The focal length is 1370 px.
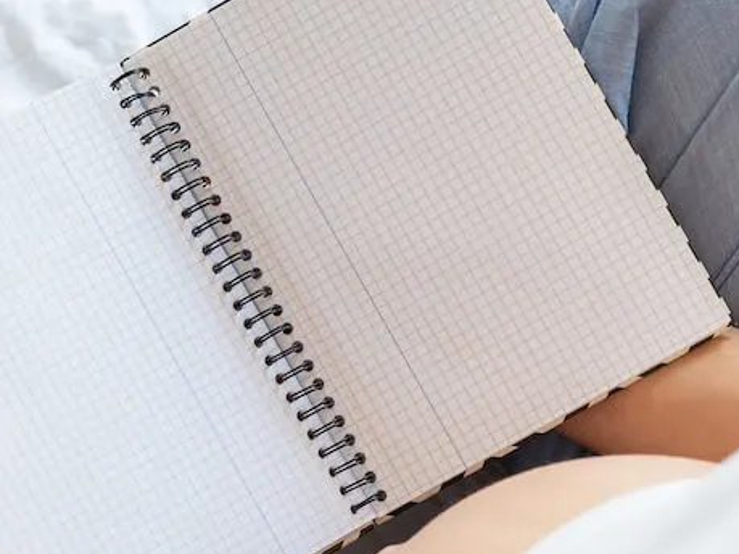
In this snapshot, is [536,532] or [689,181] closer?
[536,532]

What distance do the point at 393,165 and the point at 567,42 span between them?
0.12 meters

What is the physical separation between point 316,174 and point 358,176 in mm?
23

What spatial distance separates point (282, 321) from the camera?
755 mm

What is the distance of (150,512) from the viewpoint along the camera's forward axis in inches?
28.7

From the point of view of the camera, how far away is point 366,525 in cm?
75

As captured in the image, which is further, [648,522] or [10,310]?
[10,310]

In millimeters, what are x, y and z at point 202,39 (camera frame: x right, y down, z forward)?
(-94, -133, 762)

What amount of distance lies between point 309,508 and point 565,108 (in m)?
0.26

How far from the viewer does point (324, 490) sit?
0.75 meters

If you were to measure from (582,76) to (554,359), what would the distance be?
157mm

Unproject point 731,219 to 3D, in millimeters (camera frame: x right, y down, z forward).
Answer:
(201, -32, 780)

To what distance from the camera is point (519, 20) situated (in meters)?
0.77

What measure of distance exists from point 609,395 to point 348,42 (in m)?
0.25

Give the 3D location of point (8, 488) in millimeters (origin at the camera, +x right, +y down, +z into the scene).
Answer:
(-192, 113, 716)

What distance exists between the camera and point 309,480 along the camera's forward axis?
0.75m

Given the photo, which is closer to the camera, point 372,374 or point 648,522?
point 648,522

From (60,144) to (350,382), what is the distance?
0.21 meters

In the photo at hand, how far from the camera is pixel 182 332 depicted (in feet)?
2.47

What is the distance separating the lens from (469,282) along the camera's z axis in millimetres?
762

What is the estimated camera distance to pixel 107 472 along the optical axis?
73 centimetres
